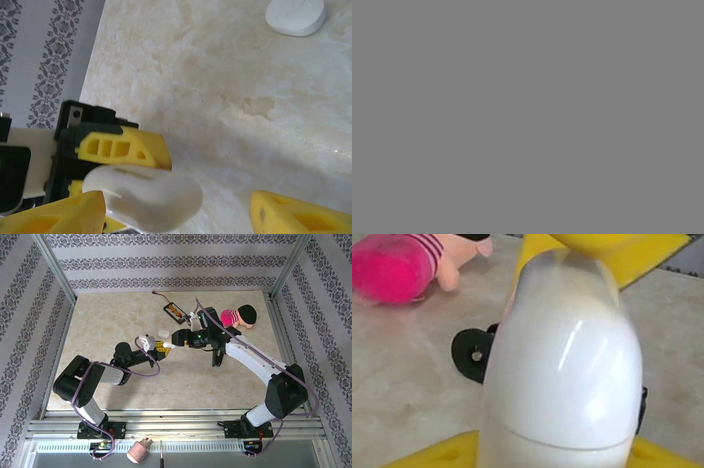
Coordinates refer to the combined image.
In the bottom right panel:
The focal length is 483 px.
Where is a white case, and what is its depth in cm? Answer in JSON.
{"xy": [564, 417], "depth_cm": 5.7}
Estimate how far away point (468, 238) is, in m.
0.54
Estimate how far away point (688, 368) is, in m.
0.43
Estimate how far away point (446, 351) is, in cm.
42.1
